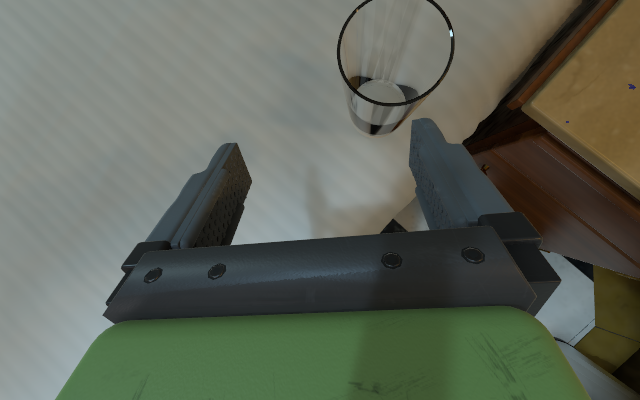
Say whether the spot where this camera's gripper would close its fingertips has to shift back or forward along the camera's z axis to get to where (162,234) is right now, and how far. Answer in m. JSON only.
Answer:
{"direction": "back", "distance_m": 0.056}

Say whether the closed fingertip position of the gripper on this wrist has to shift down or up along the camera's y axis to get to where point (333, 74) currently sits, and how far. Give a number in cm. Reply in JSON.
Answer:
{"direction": "up", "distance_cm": 11.2}

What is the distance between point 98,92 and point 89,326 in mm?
300

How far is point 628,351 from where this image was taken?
2.405ft

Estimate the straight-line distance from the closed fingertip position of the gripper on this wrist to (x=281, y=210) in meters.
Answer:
0.16

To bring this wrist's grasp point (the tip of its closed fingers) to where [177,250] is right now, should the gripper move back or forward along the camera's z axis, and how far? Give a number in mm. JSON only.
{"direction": "back", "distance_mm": 77}

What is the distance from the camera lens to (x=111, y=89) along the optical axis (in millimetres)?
326

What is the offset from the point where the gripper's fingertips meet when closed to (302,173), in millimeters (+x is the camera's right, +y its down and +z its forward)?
(-23, -4, 150)

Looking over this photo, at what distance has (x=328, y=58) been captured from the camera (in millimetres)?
292

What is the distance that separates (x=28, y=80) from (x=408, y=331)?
521 mm

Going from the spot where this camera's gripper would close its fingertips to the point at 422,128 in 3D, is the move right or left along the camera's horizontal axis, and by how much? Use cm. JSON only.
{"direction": "right", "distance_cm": 4.7}

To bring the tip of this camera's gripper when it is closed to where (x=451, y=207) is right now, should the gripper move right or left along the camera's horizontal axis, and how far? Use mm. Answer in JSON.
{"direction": "right", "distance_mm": 41}

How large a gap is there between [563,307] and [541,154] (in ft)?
2.24

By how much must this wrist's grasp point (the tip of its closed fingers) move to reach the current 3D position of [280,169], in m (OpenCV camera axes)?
(-0.048, -0.008, 0.150)

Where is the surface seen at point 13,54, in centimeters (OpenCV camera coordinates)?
(-40.2, -19.1, 34.5)

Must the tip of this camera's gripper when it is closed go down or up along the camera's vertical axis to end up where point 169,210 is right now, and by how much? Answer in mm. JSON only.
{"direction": "down", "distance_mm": 31}

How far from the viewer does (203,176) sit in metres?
0.12

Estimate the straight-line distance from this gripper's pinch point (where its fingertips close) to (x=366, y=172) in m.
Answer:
0.15

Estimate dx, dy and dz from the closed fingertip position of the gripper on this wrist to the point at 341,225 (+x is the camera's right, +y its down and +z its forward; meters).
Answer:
(0.022, 0.056, 0.148)

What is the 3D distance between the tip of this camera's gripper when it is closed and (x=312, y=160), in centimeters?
14.9
